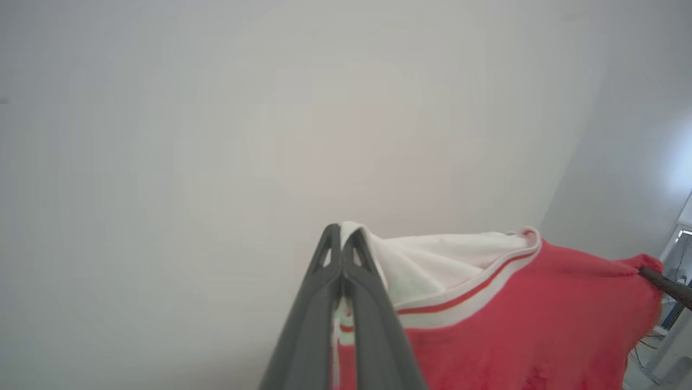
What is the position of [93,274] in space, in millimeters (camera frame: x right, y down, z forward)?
(-301, 108, 302)

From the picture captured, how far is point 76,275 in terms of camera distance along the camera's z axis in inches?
11.70

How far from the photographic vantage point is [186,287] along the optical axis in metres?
0.335

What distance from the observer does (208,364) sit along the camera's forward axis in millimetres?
360

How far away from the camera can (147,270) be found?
320 mm

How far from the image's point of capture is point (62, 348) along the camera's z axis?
11.93 inches

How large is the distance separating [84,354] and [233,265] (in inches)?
8.28

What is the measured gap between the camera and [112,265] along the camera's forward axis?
30.8cm

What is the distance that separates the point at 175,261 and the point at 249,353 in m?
0.172

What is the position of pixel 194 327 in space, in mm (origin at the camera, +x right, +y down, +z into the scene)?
(-202, 191, 345)

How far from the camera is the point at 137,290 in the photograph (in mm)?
318

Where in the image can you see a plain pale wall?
[216,136]

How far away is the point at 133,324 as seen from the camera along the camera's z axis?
1.057 feet

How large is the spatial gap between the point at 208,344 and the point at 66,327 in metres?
0.169

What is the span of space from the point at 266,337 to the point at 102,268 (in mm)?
225
